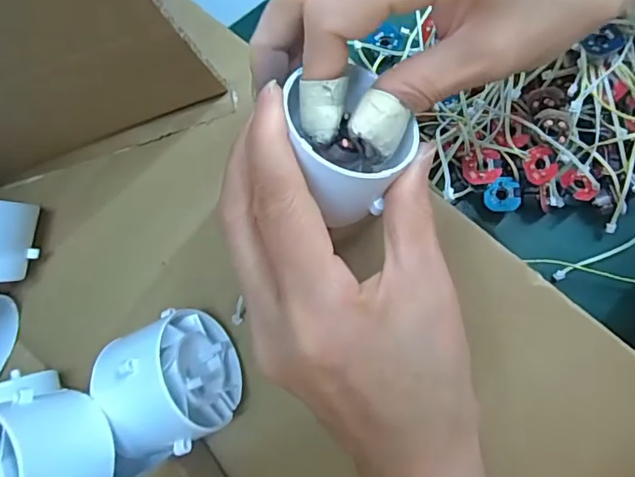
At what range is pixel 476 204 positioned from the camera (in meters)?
0.292

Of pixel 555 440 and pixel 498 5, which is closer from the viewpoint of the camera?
pixel 498 5

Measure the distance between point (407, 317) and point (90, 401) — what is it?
126 mm

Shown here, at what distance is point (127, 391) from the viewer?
0.204 metres

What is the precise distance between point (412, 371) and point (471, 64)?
97mm

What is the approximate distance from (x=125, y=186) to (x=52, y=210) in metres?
0.040

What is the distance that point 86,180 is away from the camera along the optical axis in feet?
0.873

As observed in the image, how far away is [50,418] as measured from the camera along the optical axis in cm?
19.3

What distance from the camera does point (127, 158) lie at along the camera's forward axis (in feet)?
0.861

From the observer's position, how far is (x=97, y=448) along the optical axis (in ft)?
0.646

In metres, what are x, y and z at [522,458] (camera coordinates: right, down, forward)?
(0.082, 0.086, 0.215)

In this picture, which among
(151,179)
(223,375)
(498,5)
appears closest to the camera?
(498,5)

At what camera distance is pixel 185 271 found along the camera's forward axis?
0.254 metres

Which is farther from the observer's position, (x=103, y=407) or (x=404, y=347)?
(x=103, y=407)

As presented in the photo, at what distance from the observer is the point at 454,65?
0.532ft

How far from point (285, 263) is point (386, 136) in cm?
5.7

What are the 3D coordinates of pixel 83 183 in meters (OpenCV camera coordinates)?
(-0.118, -0.029, 0.266)

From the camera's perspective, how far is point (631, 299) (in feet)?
0.916

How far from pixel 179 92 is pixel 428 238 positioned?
0.490 ft

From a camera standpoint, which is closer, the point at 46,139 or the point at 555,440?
the point at 555,440

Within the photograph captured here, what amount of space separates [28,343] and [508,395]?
22.8cm

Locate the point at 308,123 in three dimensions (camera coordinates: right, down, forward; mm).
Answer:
(-3, -39, 172)

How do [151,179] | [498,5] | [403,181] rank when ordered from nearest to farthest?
1. [498,5]
2. [403,181]
3. [151,179]
